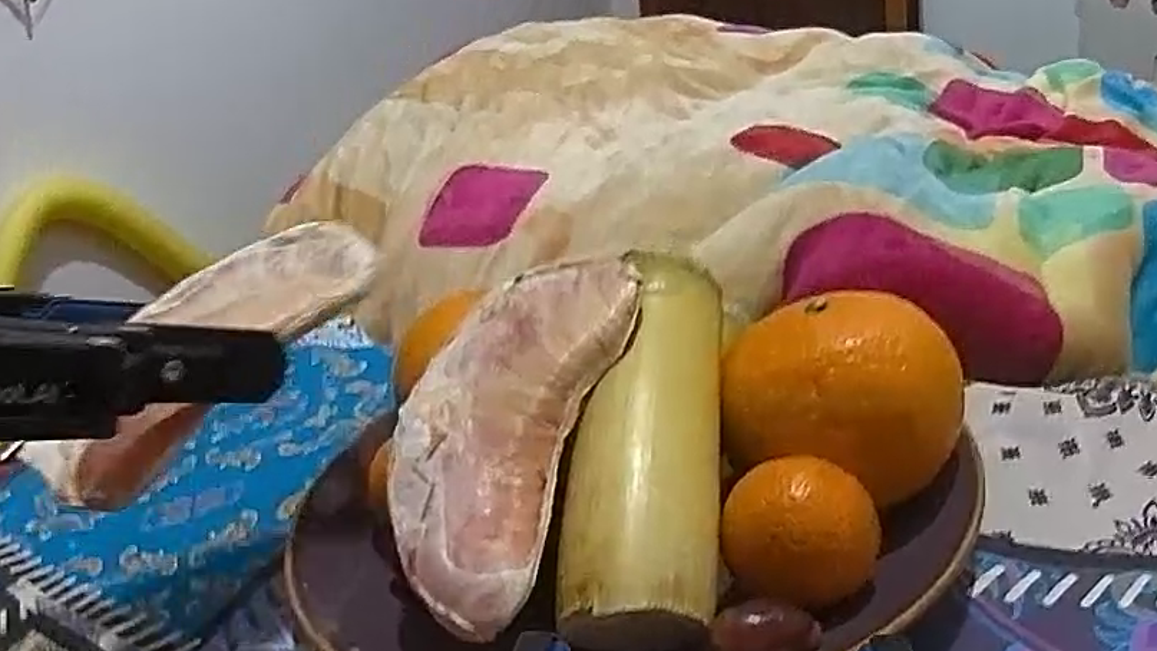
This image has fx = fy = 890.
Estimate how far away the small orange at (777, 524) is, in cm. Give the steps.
Real size ≈ 3.6 cm
Edge pixels: (723, 509), (879, 553)
Apparent size = √((879 - 723)² + (553 - 509)²) = 162 px
Distance from the camera = focal length × real size / apparent size = 890 × 3.6 / 162 = 19.8 cm
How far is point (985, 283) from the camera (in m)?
0.435
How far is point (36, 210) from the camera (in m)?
0.976
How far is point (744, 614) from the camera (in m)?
0.183
